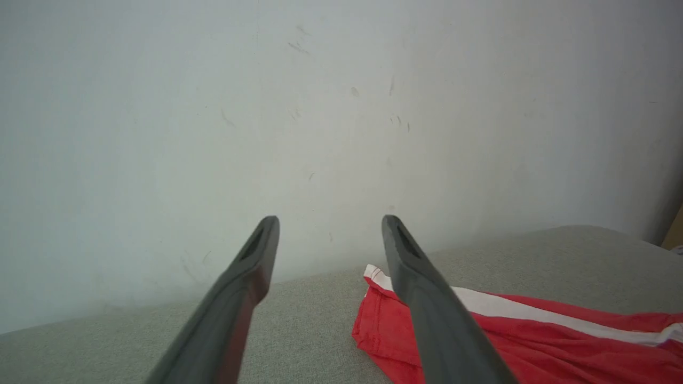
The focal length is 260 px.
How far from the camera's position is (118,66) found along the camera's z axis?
0.35m

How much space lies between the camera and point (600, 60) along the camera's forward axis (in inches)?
20.19

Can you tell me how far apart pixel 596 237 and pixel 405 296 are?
58.7 cm

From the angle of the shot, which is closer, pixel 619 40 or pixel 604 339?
pixel 604 339

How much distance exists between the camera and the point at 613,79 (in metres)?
0.54

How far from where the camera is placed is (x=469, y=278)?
35.8 centimetres

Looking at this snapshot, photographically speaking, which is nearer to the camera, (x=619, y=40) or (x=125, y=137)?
(x=125, y=137)

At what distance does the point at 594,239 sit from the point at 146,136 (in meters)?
0.75

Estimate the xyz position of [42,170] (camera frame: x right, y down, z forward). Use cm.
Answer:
(-43.1, -2.0, 36.2)

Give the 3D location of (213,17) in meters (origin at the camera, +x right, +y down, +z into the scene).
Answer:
(-0.172, -0.229, 0.353)

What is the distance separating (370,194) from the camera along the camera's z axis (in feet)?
1.61

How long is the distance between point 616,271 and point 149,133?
27.39 inches

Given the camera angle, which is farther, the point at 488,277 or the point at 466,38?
the point at 466,38

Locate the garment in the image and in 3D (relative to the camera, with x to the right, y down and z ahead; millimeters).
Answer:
(533, 331), at (178, 135, 234)

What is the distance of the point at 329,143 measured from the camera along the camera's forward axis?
44.3cm

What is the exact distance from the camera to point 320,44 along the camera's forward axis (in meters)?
0.39

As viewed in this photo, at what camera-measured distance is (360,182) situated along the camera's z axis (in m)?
0.48

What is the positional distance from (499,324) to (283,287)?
10.53 inches

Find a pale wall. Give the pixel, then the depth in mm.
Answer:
(320, 106), 421 mm
